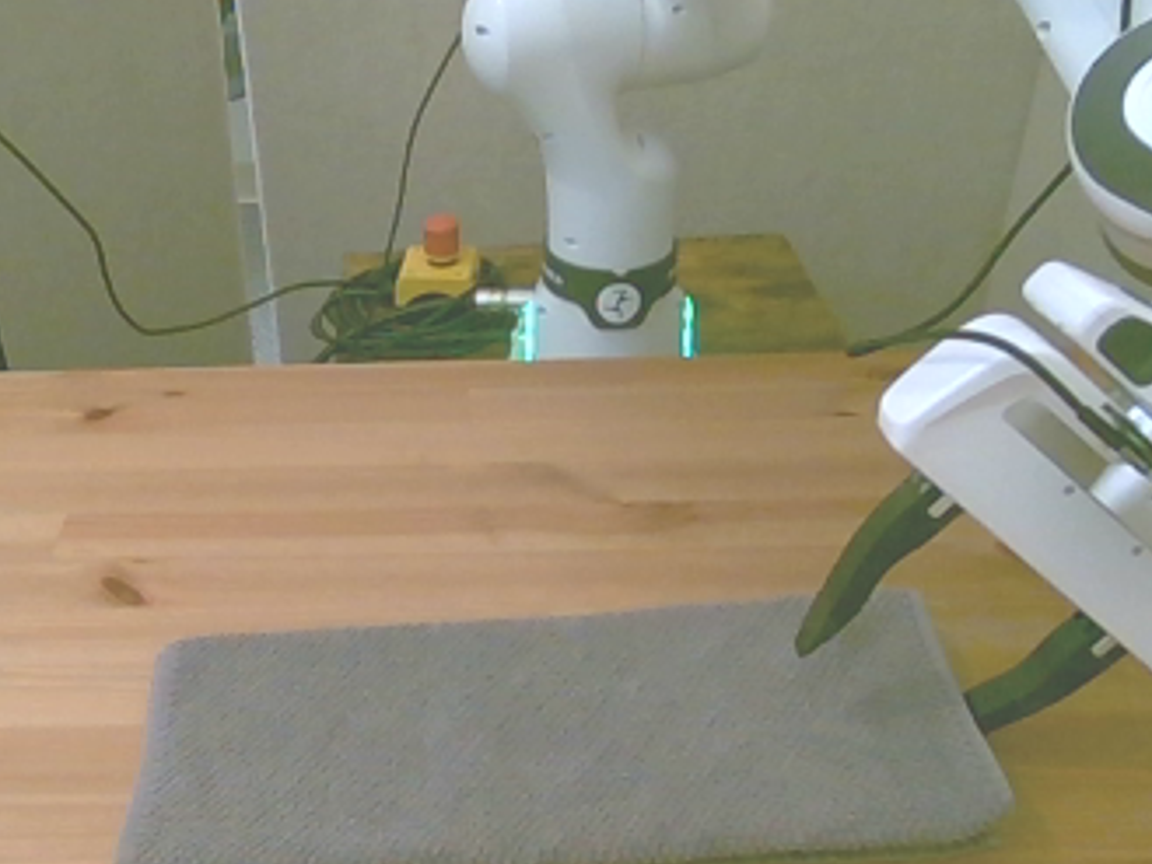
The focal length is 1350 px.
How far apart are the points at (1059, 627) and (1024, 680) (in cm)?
3.0
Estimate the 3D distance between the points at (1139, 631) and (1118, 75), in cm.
24.1
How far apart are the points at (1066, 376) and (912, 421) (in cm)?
6.1
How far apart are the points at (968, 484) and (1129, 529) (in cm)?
7.4
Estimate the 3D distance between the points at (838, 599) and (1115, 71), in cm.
25.1
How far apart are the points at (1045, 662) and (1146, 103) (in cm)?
24.6
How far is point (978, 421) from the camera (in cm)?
56.7
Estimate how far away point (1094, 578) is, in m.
0.591
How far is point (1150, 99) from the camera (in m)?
0.554
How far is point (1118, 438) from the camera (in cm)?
56.6
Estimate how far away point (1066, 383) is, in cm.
55.3
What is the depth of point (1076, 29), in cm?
68.6
